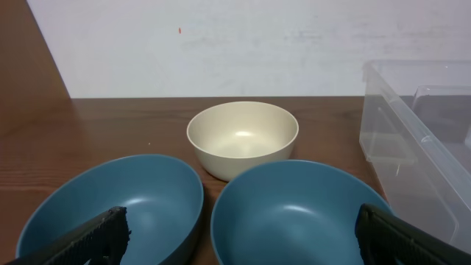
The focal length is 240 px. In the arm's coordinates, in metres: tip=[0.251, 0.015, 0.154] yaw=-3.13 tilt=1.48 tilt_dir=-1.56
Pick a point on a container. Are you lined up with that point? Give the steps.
Container: pixel (416, 118)
Where the gripper would land if lowered vertically: below the image
Gap right in the image ≈ 0.166 m
Gap up in the image ≈ 0.131 m
Image right, in the arm's axes = (cos(yaw), sin(yaw)) = (cos(-3.13), sin(-3.13)) = (-1.000, -0.012)
Image up, in the arm's axes = (-sin(yaw), cos(yaw)) = (0.012, -1.000)
Move = gap right × image right + gap up × image up = 0.166 × (-1.000, -0.012) + 0.131 × (0.012, -1.000) = (-0.164, -0.133) m
New position = tip + move = (0.251, 0.015) + (-0.164, -0.133) = (0.087, -0.118) m
Distance to move = √((-0.164)² + (-0.133)²) = 0.211 m
Lined up (within 0.02 m)? 0.211 ≥ 0.02, so no
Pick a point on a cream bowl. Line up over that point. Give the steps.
Cream bowl: pixel (241, 132)
Where the gripper would land if lowered vertically: below the image
Gap right in the image ≈ 0.003 m
Gap up in the image ≈ 0.323 m
Image right, in the arm's axes = (cos(yaw), sin(yaw)) = (cos(-3.13), sin(-3.13)) = (-1.000, -0.012)
Image up, in the arm's axes = (-sin(yaw), cos(yaw)) = (0.012, -1.000)
Move = gap right × image right + gap up × image up = 0.003 × (-1.000, -0.012) + 0.323 × (0.012, -1.000) = (0.001, -0.323) m
New position = tip + move = (0.251, 0.015) + (0.001, -0.323) = (0.252, -0.308) m
Distance to move = √(0.001² + (-0.323)²) = 0.323 m
Lined up already (within 0.02 m)? 0.323 ≥ 0.02, so no
